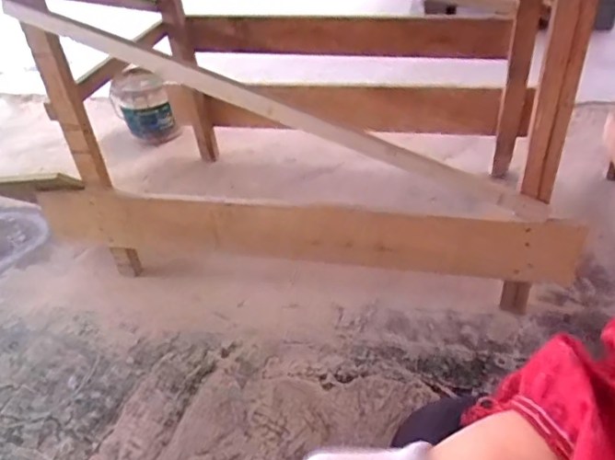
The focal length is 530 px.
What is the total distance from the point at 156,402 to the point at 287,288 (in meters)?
0.351

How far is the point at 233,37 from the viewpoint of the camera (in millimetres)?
1366

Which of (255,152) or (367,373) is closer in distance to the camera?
(367,373)

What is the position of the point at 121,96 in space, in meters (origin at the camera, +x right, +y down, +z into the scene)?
(-0.559, -0.402, 1.593)

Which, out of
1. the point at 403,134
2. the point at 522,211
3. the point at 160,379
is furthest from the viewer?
the point at 403,134

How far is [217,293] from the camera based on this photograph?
1.191 meters

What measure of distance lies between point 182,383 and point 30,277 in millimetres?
529

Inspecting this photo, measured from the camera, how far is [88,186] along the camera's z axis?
1.066 metres

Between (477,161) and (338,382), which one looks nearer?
(338,382)

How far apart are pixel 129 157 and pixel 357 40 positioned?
84.1cm

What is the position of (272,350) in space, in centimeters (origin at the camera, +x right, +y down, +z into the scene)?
(-7.0, 23.9, 105.0)

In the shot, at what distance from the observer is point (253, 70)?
1431mm

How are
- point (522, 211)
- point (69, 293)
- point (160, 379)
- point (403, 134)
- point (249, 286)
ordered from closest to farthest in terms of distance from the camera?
point (522, 211)
point (160, 379)
point (249, 286)
point (69, 293)
point (403, 134)

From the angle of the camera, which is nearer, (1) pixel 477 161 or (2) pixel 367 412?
(2) pixel 367 412

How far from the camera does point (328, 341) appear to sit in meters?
1.065

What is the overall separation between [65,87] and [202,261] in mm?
446

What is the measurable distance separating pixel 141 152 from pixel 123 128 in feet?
0.292

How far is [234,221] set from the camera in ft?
3.428

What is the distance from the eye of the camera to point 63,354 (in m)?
1.080

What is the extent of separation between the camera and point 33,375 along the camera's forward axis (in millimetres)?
1042

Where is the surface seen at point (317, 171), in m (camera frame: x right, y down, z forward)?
(0.028, -0.168, 1.527)

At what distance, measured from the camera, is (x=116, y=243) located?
117.4 centimetres

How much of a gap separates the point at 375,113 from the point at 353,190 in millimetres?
232
